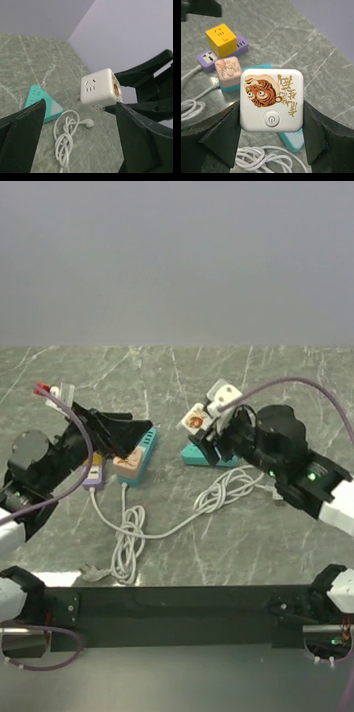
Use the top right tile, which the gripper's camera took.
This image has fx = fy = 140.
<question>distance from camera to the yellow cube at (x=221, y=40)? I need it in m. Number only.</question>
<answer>0.383</answer>
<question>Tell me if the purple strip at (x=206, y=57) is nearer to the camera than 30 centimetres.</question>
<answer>No</answer>
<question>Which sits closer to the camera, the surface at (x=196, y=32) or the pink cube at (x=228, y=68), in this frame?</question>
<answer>pink cube at (x=228, y=68)</answer>
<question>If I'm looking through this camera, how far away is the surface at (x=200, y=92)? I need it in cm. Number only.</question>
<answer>40.7</answer>
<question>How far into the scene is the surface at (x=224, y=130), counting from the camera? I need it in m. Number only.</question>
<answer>0.099</answer>
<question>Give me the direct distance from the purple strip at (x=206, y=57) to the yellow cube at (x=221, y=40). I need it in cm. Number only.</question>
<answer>7.6</answer>
